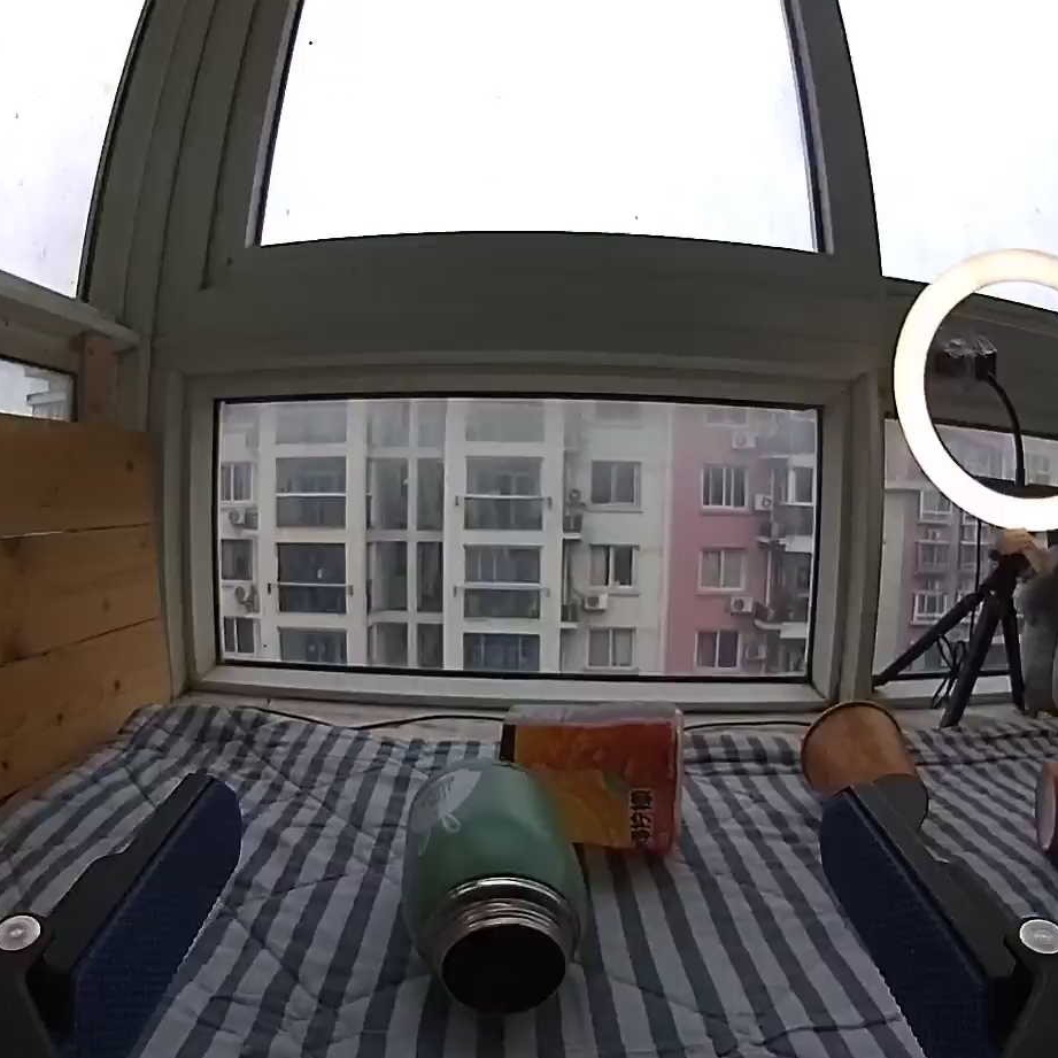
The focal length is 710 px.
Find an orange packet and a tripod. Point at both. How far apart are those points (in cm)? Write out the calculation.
Orange packet: at (604, 789), depth ~ 35.9 cm
Tripod: at (982, 627), depth ~ 56.5 cm
Offset in the image plane ~ 39.0 cm
Depth offset = 56.5 - 35.9 = 20.6 cm
Total distance = sqrt(offset in the image plane**2 + depth offset**2) = sqrt(39.0**2 + 20.6**2) = 44.1 cm
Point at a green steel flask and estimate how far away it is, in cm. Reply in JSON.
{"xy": [495, 881], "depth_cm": 24.2}
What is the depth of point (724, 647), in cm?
72.2
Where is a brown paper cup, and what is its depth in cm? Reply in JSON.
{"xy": [857, 743], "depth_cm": 39.3}
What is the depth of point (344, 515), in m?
0.72
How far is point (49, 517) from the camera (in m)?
0.47
